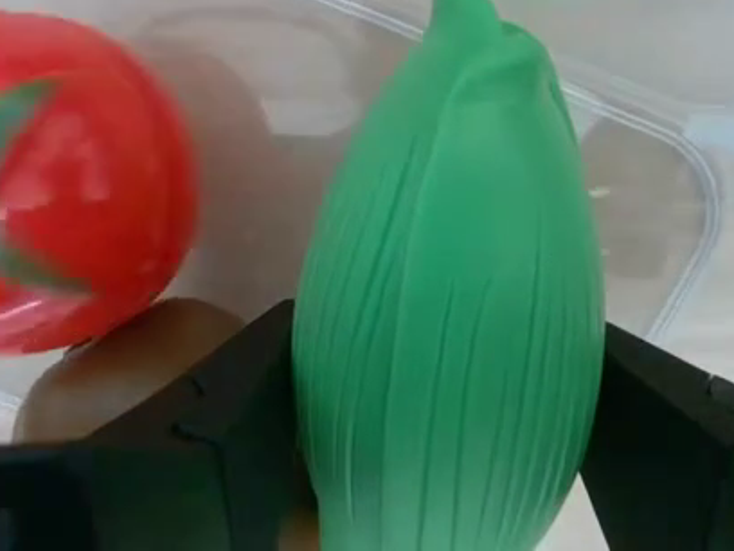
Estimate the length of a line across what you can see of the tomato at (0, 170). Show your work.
Actual size ≈ 5.0 cm
Endpoints: (0, 11), (0, 352)
Apparent size = 352 − 11 = 341 px
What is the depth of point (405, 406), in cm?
6.8
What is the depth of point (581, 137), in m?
0.118
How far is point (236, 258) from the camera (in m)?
0.130
